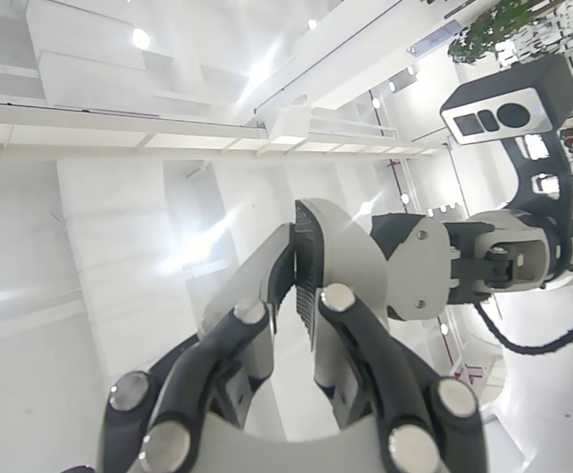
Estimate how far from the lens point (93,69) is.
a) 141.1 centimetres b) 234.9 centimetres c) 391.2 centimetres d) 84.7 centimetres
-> c) 391.2 centimetres
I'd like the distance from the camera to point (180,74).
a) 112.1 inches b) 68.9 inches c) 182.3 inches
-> c) 182.3 inches
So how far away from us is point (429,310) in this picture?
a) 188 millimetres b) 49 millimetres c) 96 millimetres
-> a) 188 millimetres
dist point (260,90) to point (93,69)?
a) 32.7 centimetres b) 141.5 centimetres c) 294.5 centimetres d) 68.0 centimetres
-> c) 294.5 centimetres
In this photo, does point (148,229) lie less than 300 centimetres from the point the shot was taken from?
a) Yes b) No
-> b) No
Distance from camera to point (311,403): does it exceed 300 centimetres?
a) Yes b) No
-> a) Yes
